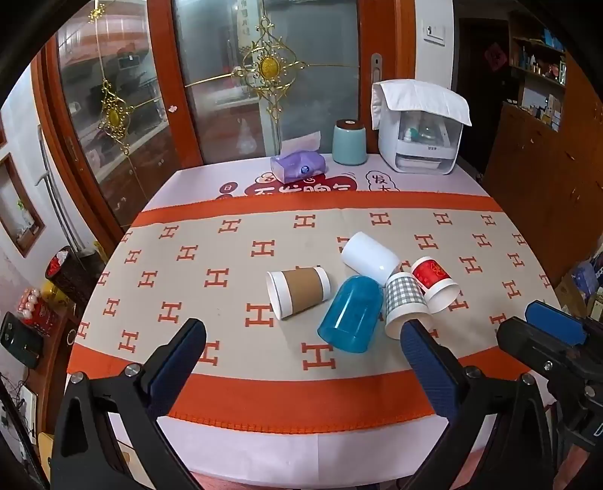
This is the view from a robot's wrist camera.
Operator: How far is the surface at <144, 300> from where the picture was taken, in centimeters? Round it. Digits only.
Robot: 39
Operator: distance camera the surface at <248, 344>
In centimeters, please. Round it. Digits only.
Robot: 33
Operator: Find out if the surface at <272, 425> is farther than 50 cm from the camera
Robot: no
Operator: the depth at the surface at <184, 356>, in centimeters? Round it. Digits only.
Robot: 9
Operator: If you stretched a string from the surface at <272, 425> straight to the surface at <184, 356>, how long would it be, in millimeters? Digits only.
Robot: 238
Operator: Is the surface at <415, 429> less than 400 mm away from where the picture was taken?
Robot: yes
